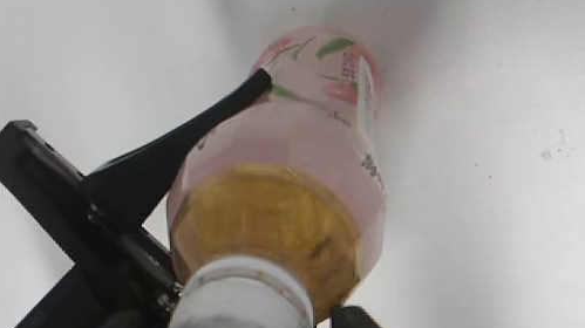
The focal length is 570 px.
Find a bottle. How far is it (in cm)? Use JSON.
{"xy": [276, 200], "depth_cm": 12.8}
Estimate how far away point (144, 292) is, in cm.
19.2
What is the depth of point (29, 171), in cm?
19.0
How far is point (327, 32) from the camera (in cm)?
28.6
